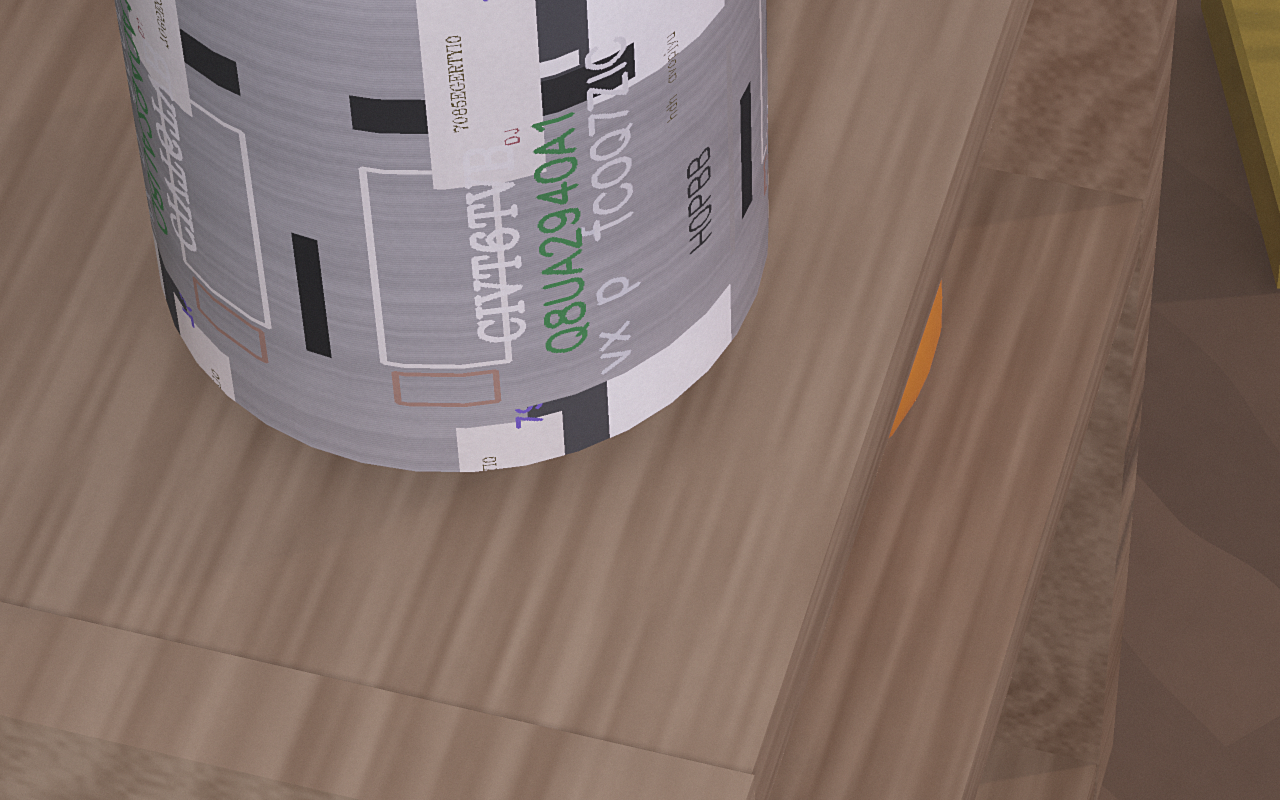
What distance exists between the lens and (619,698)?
2.113 feet

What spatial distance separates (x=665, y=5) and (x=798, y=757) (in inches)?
11.54

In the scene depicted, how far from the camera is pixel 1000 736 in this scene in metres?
1.112

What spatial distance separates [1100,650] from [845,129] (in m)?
0.389

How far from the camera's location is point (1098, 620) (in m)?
1.067

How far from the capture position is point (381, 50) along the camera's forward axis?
1.950ft

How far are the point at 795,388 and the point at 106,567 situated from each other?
0.098 m

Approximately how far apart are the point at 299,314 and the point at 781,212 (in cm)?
8.6

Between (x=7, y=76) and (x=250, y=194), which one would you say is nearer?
(x=250, y=194)

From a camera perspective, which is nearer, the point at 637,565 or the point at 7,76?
the point at 637,565

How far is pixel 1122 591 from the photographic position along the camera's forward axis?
3.533 ft

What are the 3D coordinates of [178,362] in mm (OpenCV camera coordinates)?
(-65, -5, 682)

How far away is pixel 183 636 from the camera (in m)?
0.652

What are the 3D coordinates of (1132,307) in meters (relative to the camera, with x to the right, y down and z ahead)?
(0.099, -0.019, 0.981)

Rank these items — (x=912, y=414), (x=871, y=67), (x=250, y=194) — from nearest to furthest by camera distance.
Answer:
(x=250, y=194)
(x=871, y=67)
(x=912, y=414)

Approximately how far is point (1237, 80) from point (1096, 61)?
31.4 centimetres

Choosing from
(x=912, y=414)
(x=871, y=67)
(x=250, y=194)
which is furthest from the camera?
(x=912, y=414)

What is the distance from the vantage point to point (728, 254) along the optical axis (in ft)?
2.160

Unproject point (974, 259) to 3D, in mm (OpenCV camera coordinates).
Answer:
(65, -27, 946)

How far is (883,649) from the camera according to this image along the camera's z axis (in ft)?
2.917

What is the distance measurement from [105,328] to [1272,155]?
575 mm

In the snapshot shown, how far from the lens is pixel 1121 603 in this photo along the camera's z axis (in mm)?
1081
